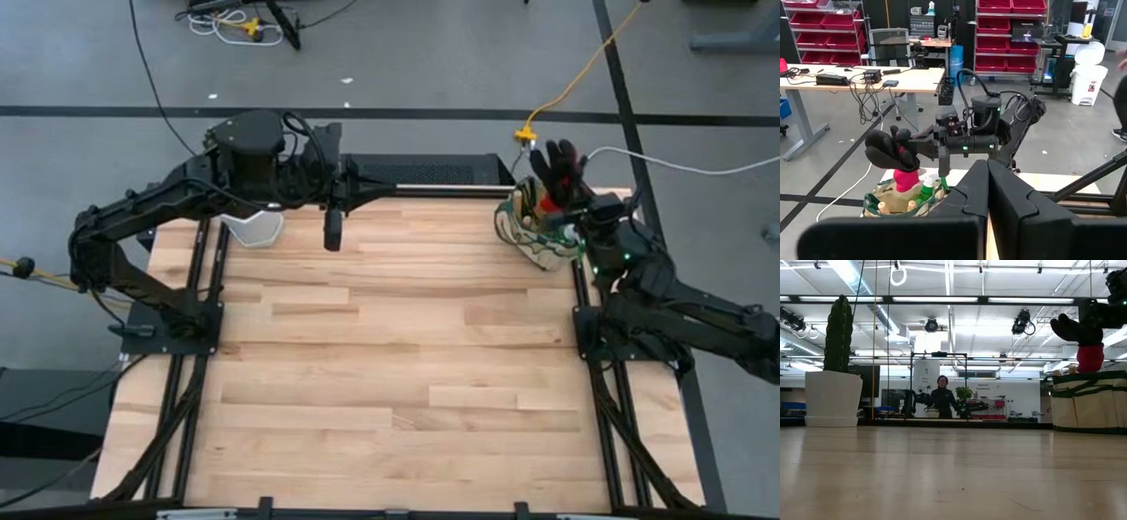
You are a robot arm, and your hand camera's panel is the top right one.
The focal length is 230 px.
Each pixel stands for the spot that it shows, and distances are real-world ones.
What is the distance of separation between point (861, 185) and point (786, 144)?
1222 millimetres

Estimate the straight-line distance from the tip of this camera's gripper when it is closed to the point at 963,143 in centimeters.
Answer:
39.8

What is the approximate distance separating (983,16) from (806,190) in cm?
363.5

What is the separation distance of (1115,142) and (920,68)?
2.405m

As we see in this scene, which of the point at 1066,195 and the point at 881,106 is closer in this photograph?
the point at 1066,195

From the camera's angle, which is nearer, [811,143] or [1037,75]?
[811,143]

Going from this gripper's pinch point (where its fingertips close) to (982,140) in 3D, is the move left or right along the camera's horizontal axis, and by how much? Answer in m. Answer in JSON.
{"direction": "right", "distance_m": 0.047}

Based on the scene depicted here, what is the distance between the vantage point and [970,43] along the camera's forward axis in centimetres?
431.4

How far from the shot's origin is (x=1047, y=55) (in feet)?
12.304

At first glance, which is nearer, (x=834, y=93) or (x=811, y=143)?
(x=811, y=143)

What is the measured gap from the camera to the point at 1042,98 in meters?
3.827

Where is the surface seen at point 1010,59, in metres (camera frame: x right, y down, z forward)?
(1.079, -1.316, 4.319)

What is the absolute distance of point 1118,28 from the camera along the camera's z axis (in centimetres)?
459.9

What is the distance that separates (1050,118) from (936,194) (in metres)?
2.972

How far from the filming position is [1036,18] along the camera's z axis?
3871 millimetres

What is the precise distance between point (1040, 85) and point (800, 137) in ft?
11.996

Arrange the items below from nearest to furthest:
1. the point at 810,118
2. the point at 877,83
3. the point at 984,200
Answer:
the point at 984,200, the point at 877,83, the point at 810,118

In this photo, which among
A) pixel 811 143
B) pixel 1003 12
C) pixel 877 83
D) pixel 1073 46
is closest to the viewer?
pixel 877 83

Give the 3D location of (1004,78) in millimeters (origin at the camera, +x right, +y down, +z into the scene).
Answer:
(998, -1005, 4510)

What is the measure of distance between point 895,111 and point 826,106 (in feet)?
3.580

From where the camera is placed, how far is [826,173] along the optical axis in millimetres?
2225

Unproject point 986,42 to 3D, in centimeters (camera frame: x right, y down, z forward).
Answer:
(60.0, -158.5, 420.0)

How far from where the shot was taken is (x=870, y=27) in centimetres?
454.5

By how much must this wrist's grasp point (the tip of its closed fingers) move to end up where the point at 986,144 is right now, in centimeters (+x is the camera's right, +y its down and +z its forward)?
(5.7, 1.1, 40.4)

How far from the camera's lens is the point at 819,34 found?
4467mm

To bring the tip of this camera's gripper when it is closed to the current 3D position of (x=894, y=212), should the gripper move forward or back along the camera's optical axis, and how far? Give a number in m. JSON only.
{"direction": "forward", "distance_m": 0.430}

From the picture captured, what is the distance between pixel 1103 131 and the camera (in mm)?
2858
